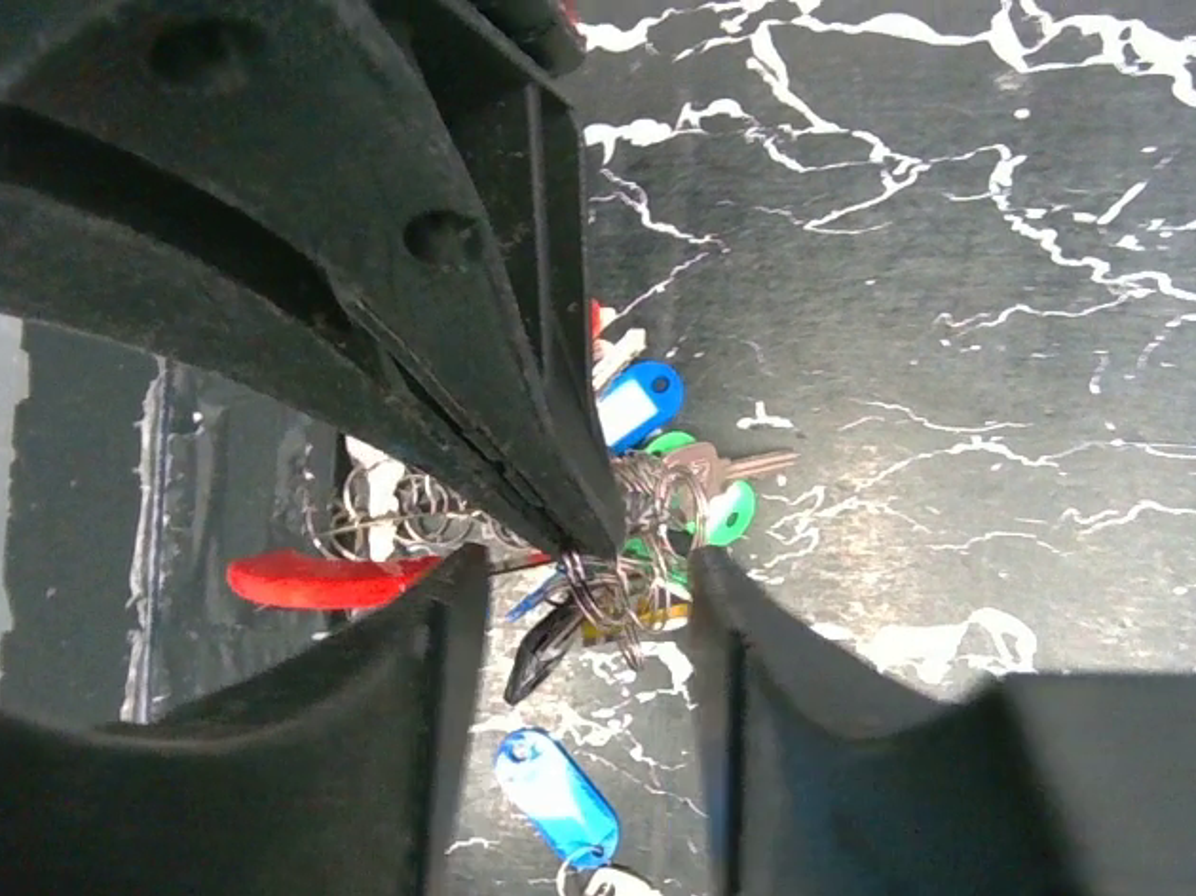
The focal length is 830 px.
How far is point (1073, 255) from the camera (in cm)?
25.1
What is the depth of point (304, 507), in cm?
27.7
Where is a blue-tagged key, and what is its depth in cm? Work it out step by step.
Location: (540, 777)
Edges: (505, 738), (610, 858)
Size in the image = sqrt((610 - 505)^2 + (858 - 738)^2) = 159 px
True size ≈ 5.0 cm
Distance = focal length * true size / size in the image = 830 * 5.0 / 159 = 26.1 cm
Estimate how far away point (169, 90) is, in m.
0.060
